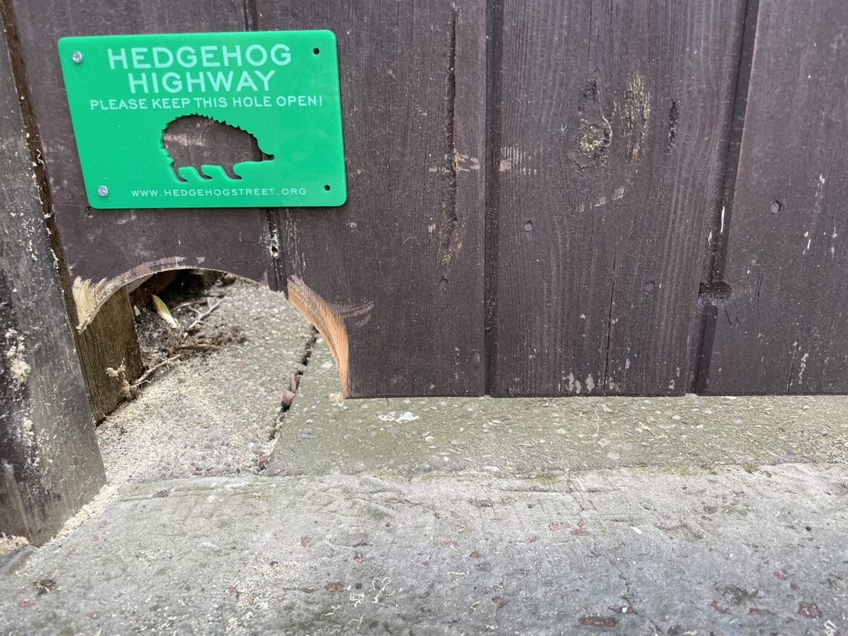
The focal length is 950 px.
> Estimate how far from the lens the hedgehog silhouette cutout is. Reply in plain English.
The range from the camera to the hedgehog silhouette cutout is 18.4 inches.
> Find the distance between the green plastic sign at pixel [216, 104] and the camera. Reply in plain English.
The green plastic sign at pixel [216, 104] is at a depth of 18.0 inches.
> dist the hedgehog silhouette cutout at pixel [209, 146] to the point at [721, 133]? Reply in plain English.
The distance of the hedgehog silhouette cutout at pixel [209, 146] from the point at [721, 133] is about 10.0 inches.
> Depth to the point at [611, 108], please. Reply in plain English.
The estimated depth of the point at [611, 108] from the camera is 18.4 inches.
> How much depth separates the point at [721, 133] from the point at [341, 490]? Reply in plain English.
The extra depth of the point at [341, 490] over the point at [721, 133] is 3.7 inches.
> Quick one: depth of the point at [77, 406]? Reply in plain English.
The point at [77, 406] appears at a camera distance of 20.7 inches.
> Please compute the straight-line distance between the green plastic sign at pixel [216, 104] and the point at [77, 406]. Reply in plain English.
Straight-line distance, the green plastic sign at pixel [216, 104] to the point at [77, 406]: 7.5 inches.
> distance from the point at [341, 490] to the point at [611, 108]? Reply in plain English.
Measured in 3D, the distance from the point at [341, 490] to the point at [611, 108] is 10.5 inches.
